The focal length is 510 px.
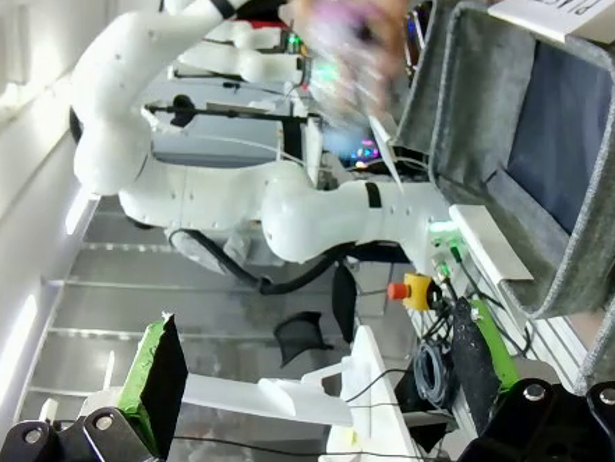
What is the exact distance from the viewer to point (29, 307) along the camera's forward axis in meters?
3.078

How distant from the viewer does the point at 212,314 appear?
12.302 feet

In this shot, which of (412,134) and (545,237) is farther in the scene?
(412,134)

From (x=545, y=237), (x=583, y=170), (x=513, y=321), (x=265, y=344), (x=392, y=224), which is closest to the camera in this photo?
(x=583, y=170)

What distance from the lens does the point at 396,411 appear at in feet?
3.270

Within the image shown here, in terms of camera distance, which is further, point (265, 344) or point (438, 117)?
point (265, 344)

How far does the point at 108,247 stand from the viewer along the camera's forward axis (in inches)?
160.63

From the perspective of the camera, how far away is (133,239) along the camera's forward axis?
4208 millimetres

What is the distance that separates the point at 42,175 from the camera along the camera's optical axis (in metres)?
3.342

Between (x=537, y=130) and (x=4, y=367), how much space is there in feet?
10.293

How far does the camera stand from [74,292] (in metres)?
3.599

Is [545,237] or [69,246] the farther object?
[69,246]

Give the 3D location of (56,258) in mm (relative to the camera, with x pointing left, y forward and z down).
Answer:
(1947, 3631, 235)

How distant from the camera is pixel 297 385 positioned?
116.8 centimetres

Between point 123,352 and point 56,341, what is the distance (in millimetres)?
493

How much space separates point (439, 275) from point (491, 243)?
0.485 metres

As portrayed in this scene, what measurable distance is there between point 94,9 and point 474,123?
4457 mm

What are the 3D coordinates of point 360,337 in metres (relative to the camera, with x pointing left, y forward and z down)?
(-0.128, 1.212, 0.257)

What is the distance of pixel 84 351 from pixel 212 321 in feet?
3.179

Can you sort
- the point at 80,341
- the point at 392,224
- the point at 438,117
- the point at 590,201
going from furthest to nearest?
the point at 80,341 > the point at 392,224 > the point at 438,117 > the point at 590,201

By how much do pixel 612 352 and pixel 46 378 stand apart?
3.403 meters

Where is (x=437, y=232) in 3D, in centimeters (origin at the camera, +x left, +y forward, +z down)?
(-23.5, 90.3, 0.4)

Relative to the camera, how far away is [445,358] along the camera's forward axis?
0.952m
